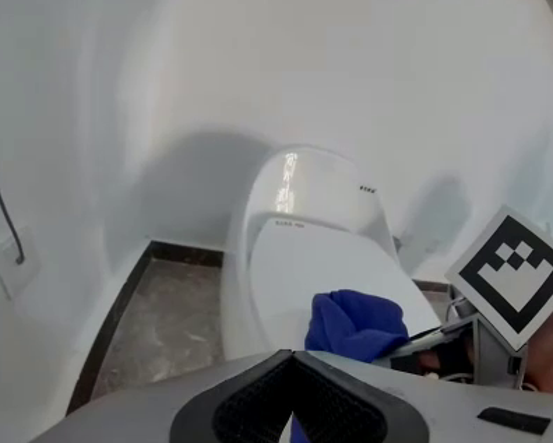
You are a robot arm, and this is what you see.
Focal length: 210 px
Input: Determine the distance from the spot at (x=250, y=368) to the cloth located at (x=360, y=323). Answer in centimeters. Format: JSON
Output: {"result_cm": 13.5}
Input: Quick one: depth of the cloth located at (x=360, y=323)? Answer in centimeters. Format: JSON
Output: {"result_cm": 17.5}
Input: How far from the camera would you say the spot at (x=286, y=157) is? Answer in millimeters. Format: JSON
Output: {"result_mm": 493}
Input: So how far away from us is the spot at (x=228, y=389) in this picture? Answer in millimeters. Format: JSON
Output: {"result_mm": 61}
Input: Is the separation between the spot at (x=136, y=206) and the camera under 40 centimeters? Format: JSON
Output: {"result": false}
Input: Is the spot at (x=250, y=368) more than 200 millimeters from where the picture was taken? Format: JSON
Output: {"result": false}
